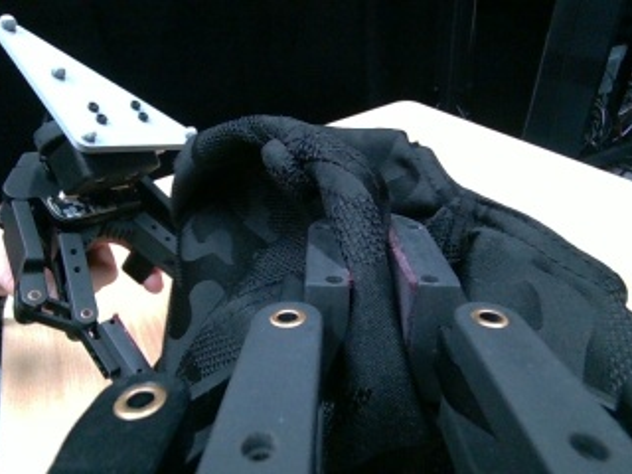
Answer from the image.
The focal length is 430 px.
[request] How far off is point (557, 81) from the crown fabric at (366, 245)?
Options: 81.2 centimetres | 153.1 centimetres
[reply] 153.1 centimetres
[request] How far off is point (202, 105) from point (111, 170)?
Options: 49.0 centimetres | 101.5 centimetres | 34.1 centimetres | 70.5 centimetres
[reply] 101.5 centimetres
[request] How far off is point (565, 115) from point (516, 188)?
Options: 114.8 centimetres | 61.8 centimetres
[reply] 114.8 centimetres
